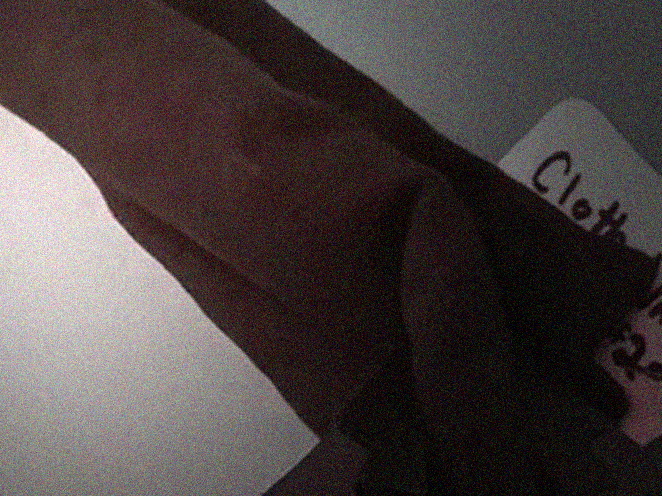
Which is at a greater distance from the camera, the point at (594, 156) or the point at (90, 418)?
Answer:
The point at (90, 418).
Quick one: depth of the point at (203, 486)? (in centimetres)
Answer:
16 cm.
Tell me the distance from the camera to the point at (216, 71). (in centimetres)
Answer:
15 cm.
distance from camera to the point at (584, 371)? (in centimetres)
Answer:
10 cm.
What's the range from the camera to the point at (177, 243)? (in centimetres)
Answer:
15 cm.
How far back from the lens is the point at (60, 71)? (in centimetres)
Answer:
16 cm.
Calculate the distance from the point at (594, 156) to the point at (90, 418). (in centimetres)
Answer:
14 cm.
